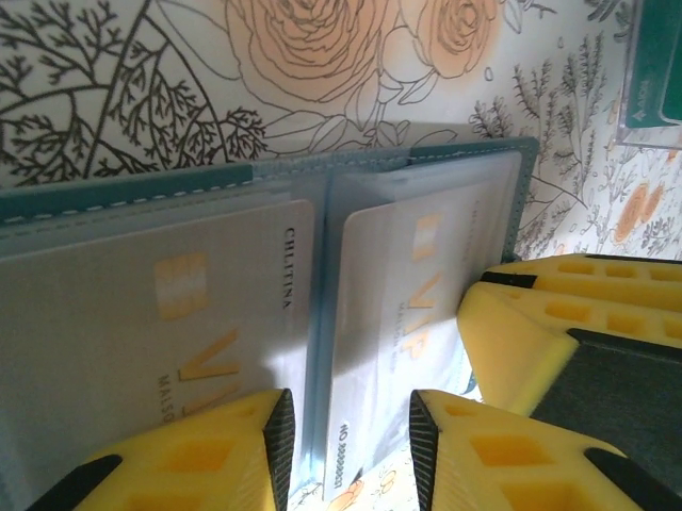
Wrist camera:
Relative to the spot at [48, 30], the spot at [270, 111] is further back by 2.4cm.
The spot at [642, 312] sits 9.8cm from the camera.
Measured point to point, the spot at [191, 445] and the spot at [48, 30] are 6.4cm apart.
